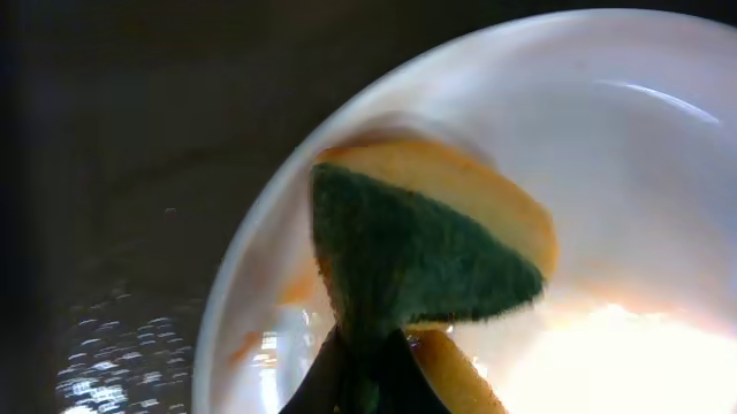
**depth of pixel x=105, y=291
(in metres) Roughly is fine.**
0.10m

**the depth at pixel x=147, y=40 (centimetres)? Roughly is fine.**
9cm

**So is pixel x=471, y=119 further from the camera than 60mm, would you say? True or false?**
True

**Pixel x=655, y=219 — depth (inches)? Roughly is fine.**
4in

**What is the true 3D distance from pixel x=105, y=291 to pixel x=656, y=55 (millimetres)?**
166mm

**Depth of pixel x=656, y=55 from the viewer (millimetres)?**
104mm

